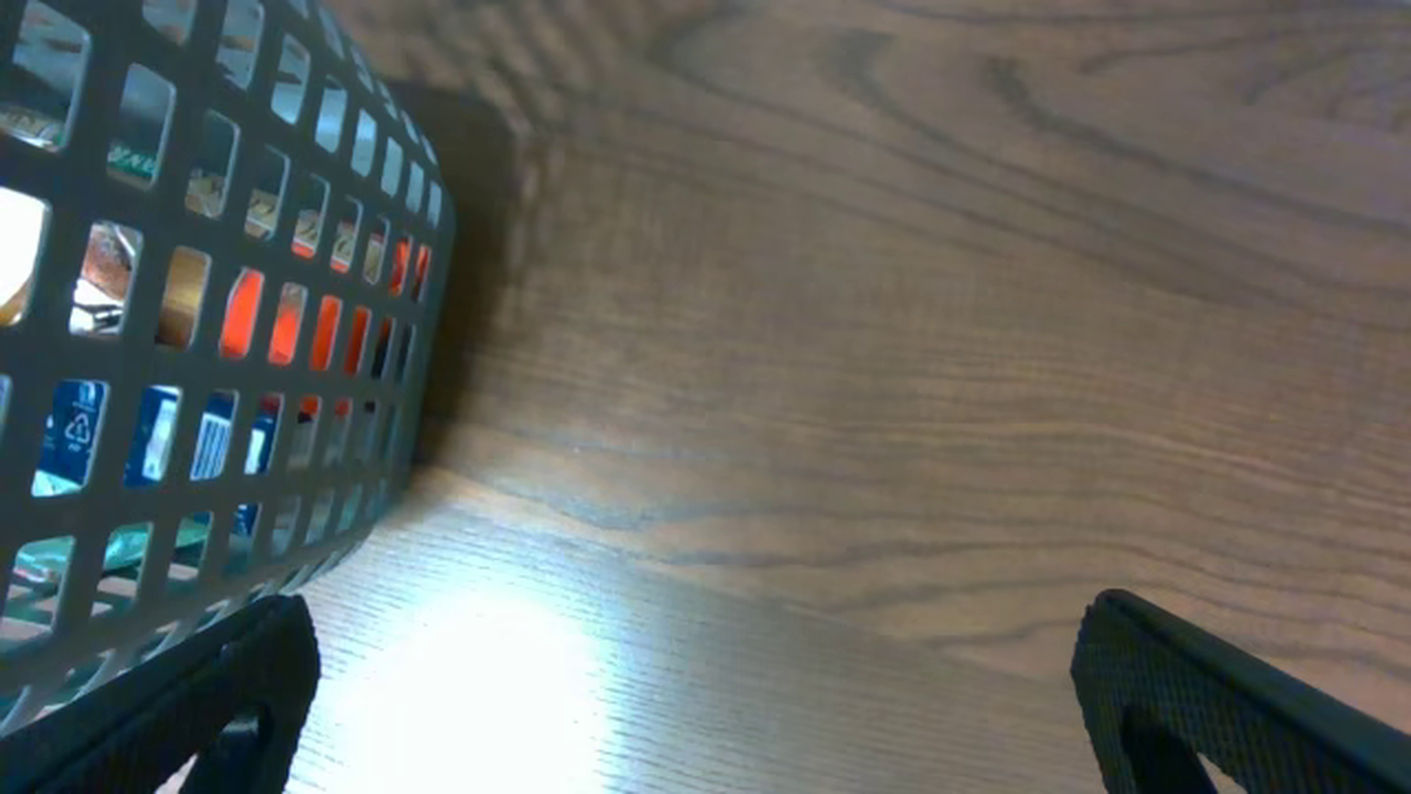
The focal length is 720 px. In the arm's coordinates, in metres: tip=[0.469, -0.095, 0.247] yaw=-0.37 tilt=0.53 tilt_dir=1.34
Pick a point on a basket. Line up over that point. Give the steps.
Basket: pixel (228, 223)
Where the gripper would land: (745, 513)
Gap right in the picture ~ -0.135 m
Gap up in the picture ~ 0.088 m
Picture right, in the arm's axes = (cos(yaw), sin(yaw)) = (cos(-0.37), sin(-0.37)) = (0.932, -0.362)
Picture up, in the arm's axes = (-sin(yaw), cos(yaw)) = (0.362, 0.932)
Move = gap right * picture right + gap up * picture up = -0.135 * (0.932, -0.362) + 0.088 * (0.362, 0.932) = (-0.094, 0.131) m
Target = tip + move = (0.469, -0.095) + (-0.094, 0.131) = (0.375, 0.036) m
Distance to move = sqrt((-0.094)**2 + 0.131**2) = 0.161 m
Lined up before the move (within 0.02 m)? 0.161 >= 0.02, so no
